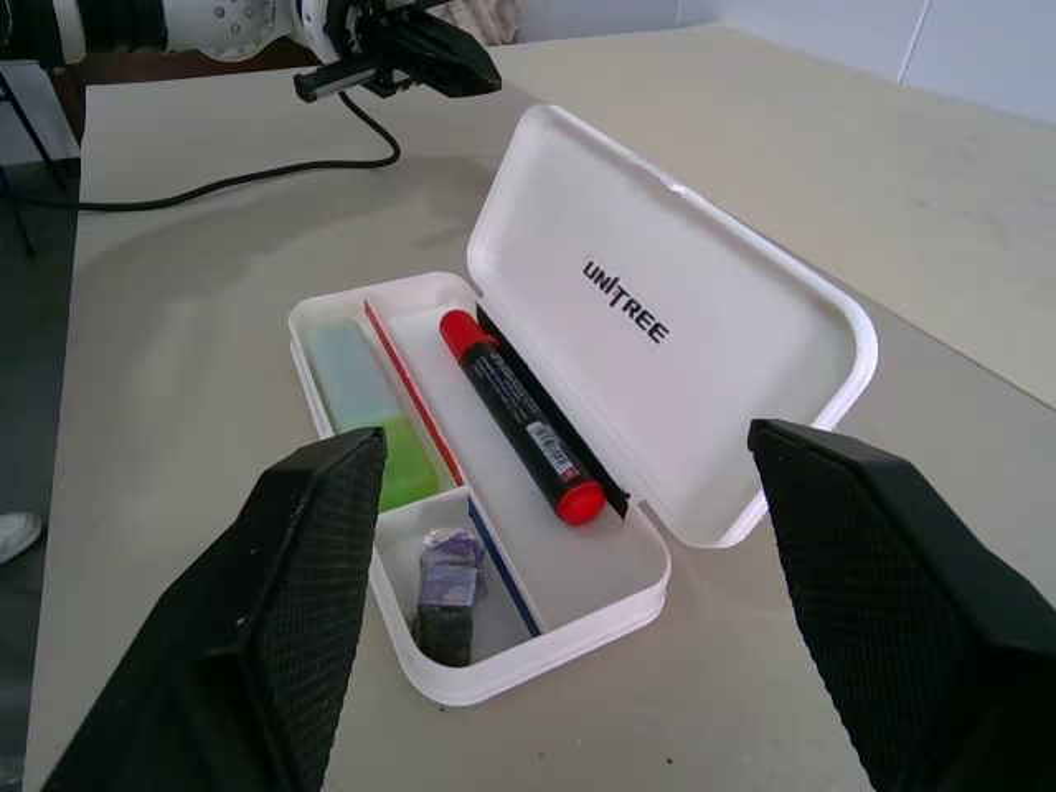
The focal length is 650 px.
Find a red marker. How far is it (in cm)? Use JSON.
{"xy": [573, 494], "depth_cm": 22.5}
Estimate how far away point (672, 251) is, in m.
0.232
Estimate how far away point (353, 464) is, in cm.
8.8
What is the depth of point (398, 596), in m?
0.211
